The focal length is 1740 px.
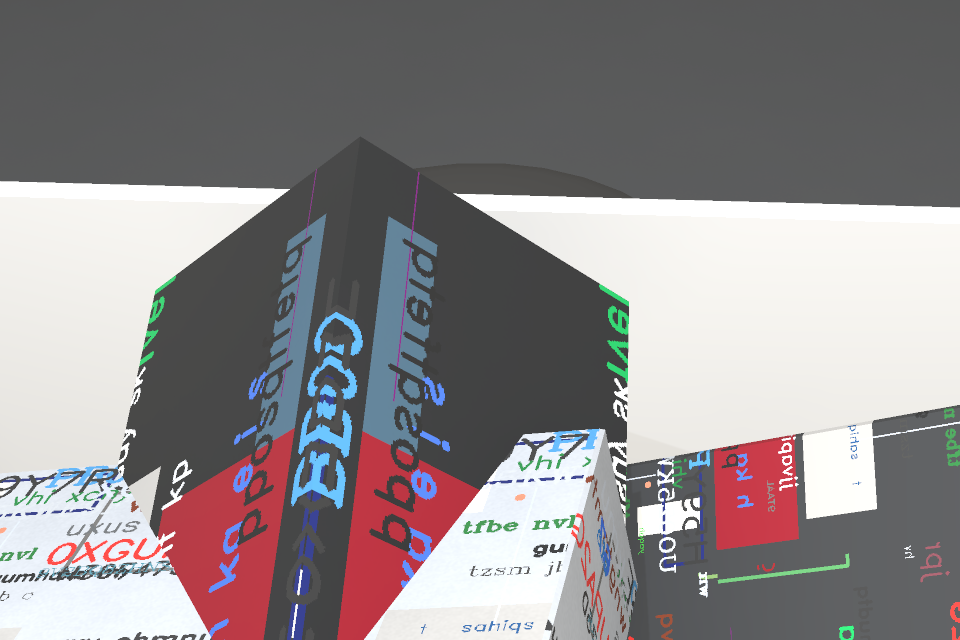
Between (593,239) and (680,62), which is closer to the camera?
(593,239)

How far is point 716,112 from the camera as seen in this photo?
0.697 m

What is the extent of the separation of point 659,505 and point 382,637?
0.271 feet

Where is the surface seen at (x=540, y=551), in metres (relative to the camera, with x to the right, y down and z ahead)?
(0.010, 0.039, 0.297)

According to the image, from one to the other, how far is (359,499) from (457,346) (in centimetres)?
4.5

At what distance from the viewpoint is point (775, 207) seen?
0.394m

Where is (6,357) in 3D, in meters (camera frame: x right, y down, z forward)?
(-0.124, 0.010, 0.458)

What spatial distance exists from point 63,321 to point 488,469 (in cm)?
16.6

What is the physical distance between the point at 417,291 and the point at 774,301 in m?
0.113

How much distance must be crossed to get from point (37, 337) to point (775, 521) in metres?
0.212

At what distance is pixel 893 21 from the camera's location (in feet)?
2.402

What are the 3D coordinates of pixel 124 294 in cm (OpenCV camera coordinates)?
(-8.9, -0.6, 43.6)

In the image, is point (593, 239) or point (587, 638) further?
point (593, 239)

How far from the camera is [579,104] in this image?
70.7cm

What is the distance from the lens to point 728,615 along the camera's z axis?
0.330 metres

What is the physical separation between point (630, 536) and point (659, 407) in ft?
0.303

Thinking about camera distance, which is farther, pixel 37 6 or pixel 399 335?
pixel 37 6

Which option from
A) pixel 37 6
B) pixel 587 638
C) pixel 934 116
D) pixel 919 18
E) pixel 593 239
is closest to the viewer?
pixel 587 638

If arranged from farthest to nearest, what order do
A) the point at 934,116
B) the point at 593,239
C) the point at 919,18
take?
1. the point at 919,18
2. the point at 934,116
3. the point at 593,239

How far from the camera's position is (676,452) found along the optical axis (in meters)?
0.450

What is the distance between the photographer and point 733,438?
0.443 meters

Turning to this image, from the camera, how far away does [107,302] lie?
0.439m

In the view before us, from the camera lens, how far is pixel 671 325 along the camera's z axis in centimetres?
41.8
